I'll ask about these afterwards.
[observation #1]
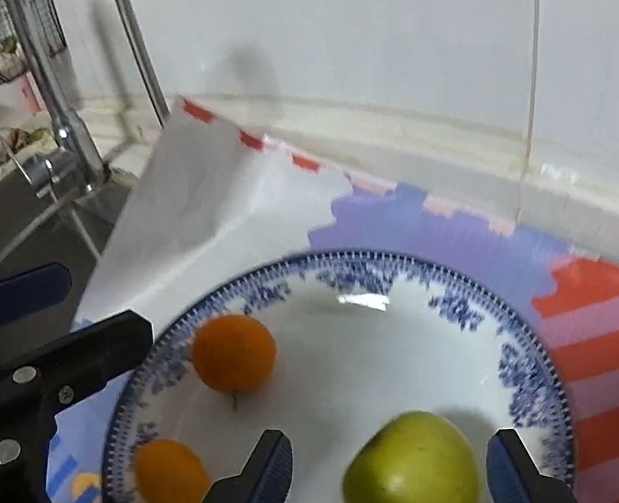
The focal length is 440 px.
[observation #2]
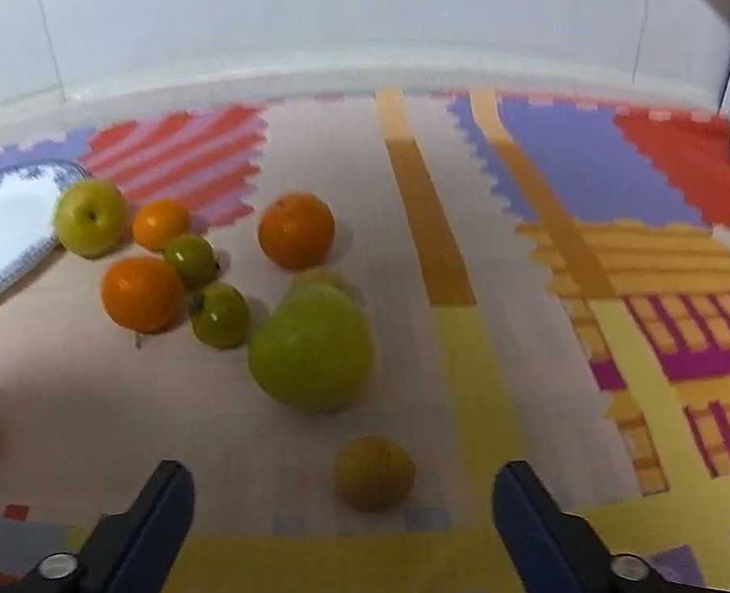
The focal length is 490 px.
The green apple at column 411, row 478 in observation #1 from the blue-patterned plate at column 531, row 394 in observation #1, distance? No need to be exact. The segment joining the green apple at column 411, row 478 in observation #1 and the blue-patterned plate at column 531, row 394 in observation #1 has a length of 79 millimetres.
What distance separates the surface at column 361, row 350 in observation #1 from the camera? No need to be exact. The camera's distance to the surface at column 361, row 350 in observation #1 comes out to 210 millimetres.
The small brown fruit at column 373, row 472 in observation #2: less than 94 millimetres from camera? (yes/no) no
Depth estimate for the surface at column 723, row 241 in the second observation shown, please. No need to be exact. Seen from the camera, the surface at column 723, row 241 in the second observation shown lies at a depth of 302 millimetres.
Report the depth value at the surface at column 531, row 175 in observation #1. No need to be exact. The distance from the camera to the surface at column 531, row 175 in observation #1 is 228 millimetres.
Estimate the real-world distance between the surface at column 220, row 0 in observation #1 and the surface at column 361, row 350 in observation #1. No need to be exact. The straight-line distance between the surface at column 220, row 0 in observation #1 and the surface at column 361, row 350 in observation #1 is 295 millimetres.
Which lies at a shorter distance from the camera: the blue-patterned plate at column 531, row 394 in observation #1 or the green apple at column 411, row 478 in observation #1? The blue-patterned plate at column 531, row 394 in observation #1 and the green apple at column 411, row 478 in observation #1 differ in depth, and the closer of them is the green apple.
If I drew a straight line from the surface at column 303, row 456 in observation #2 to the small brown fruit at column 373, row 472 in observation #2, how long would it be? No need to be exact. The straight-line distance between the surface at column 303, row 456 in observation #2 and the small brown fruit at column 373, row 472 in observation #2 is 36 millimetres.
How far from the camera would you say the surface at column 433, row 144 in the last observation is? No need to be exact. The camera is separated from the surface at column 433, row 144 in the last observation by 379 millimetres.
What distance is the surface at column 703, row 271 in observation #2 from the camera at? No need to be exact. The depth of the surface at column 703, row 271 in observation #2 is 273 millimetres.
